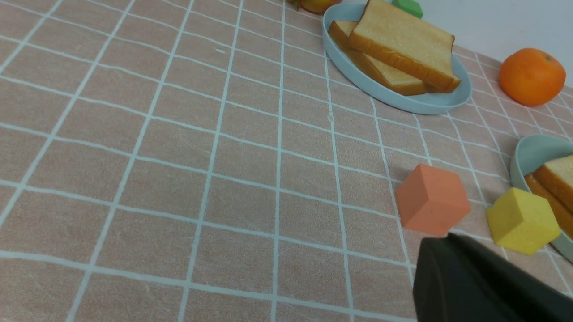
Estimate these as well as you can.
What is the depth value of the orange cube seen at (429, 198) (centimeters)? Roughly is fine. 28 cm
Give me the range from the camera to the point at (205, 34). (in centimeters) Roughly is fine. 36 cm
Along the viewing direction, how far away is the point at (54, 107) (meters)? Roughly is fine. 0.24 m
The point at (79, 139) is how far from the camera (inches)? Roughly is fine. 9 in
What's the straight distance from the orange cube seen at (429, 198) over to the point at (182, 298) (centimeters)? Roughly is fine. 18 cm
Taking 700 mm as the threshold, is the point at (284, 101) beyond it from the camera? No
